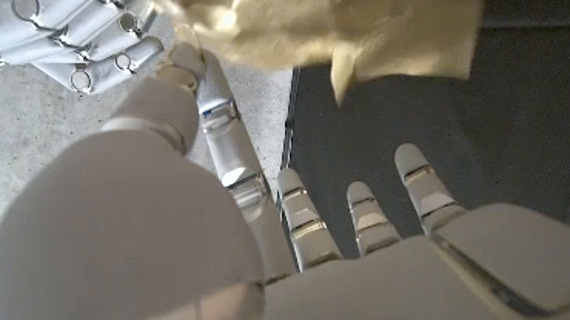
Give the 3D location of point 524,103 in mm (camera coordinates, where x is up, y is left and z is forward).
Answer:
(72, -338, 497)

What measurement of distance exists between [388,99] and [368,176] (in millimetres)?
153

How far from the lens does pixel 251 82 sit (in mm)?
1004

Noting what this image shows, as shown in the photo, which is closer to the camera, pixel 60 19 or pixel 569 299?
pixel 569 299

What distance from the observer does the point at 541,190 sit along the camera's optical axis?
473 millimetres

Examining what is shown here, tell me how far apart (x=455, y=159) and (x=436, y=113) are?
83mm

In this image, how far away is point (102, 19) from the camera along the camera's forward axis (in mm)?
185

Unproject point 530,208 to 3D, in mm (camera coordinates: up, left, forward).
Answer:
(-63, -340, 482)

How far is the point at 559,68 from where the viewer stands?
46.7 cm

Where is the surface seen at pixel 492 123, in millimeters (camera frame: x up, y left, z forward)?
(49, -315, 533)

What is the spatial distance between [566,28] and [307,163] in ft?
1.934

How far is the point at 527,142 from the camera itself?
49.0 centimetres

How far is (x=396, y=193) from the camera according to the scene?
0.676m

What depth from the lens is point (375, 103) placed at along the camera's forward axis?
2.421ft

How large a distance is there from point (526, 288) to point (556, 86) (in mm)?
534

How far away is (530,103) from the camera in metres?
0.491

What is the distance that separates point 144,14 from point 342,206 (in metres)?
0.669

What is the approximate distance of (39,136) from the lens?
2.312 ft

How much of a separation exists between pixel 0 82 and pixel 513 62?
892mm

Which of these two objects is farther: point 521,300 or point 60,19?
point 60,19
